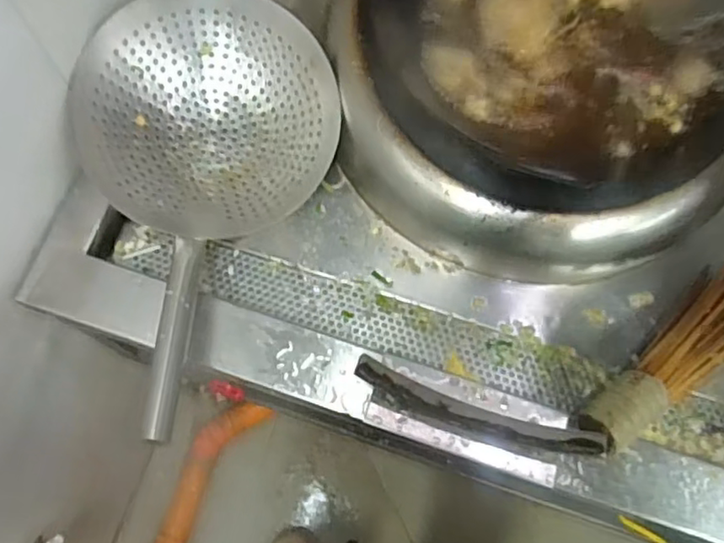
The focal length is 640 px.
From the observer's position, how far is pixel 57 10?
673 mm

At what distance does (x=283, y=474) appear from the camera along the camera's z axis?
1.45 meters

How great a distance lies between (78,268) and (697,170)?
70.0 cm

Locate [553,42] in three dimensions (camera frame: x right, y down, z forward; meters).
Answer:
(0.213, -0.255, 0.713)

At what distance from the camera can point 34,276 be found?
71.7cm

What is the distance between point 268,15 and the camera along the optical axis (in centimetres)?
75.5

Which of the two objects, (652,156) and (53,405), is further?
(53,405)

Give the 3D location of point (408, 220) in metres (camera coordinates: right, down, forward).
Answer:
(0.056, -0.062, 0.777)

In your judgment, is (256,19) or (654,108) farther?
(256,19)

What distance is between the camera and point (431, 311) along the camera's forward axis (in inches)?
29.87

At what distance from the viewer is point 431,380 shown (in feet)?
2.27

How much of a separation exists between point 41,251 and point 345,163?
14.77 inches

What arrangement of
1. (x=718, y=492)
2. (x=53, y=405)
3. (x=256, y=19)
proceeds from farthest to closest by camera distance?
1. (x=53, y=405)
2. (x=256, y=19)
3. (x=718, y=492)

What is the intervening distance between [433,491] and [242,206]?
92.5 centimetres

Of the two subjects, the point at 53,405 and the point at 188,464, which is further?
the point at 188,464

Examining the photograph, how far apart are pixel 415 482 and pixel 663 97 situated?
1.02 m

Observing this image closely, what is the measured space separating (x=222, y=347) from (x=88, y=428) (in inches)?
18.21

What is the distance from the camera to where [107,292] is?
722 millimetres

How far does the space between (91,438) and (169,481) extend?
0.43 meters

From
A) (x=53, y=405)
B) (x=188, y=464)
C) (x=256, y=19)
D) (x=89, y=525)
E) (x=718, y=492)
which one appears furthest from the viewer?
(x=188, y=464)

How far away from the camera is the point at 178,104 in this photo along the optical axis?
2.596 feet

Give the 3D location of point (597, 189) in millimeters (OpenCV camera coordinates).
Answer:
(244, -85, 663)

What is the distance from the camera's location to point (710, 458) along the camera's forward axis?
70.3cm
